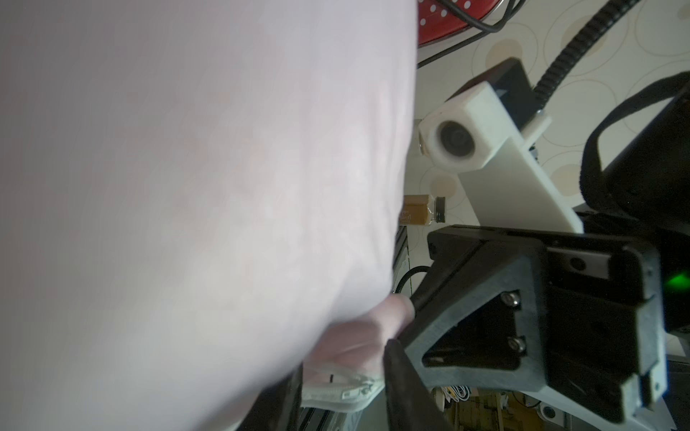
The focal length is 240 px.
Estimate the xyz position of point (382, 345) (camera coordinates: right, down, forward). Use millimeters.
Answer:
(16, 51, 100)

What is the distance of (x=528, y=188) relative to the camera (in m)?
0.118

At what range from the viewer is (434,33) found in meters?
0.295

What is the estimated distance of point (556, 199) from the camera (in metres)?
0.115

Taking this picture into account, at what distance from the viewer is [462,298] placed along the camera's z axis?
0.349ft

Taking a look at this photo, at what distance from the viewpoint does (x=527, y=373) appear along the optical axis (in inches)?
4.49

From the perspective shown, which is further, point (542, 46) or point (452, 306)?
point (542, 46)

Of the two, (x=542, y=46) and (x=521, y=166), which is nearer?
(x=521, y=166)

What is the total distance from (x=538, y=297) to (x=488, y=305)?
0.069 ft

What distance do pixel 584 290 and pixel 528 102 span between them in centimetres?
8.4

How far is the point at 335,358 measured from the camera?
9.5cm

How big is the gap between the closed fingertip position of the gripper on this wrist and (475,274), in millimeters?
68

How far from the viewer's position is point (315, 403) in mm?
98

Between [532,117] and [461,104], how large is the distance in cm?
4.3

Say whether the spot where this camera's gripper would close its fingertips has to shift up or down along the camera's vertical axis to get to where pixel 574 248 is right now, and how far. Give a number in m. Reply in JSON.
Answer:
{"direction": "up", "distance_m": 0.036}

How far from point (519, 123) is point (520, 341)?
96 mm

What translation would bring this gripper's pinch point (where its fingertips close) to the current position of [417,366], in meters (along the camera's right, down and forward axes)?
(0.033, 0.013, 0.011)

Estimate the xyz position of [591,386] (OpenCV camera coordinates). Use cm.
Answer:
(10.7, 6.9, 10.3)

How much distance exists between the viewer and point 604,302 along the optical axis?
0.098 meters

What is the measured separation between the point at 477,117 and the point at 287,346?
112mm

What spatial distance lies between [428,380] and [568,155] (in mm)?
542

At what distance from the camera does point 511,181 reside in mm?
121

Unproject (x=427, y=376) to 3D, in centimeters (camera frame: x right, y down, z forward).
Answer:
(3.8, 6.9, 10.9)
